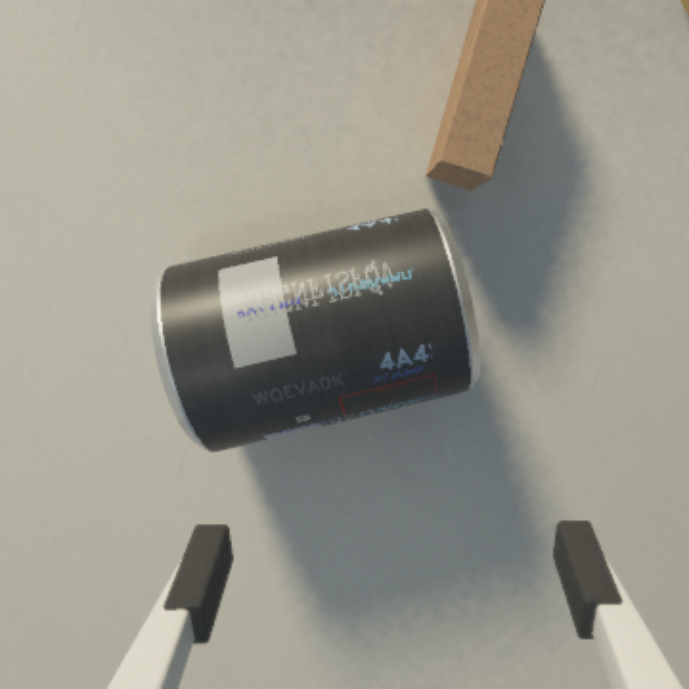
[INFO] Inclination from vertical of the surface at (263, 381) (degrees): 75
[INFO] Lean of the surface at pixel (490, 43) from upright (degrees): 90
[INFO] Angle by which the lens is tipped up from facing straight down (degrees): 7
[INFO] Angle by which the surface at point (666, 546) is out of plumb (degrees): 90
